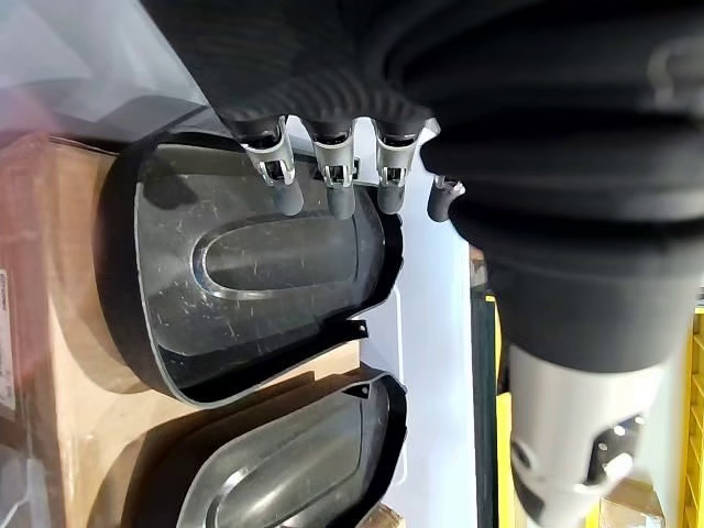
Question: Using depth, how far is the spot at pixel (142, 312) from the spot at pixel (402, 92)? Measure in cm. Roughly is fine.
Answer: 15 centimeters

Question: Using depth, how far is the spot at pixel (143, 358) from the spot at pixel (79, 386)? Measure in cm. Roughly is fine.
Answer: 4 centimeters

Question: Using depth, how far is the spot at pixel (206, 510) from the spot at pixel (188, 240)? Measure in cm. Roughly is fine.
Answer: 18 centimeters

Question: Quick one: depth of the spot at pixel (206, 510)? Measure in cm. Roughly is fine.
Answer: 23 centimeters

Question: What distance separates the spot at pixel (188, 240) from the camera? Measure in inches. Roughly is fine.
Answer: 9 inches

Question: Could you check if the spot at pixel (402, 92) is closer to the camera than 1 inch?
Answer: Nope

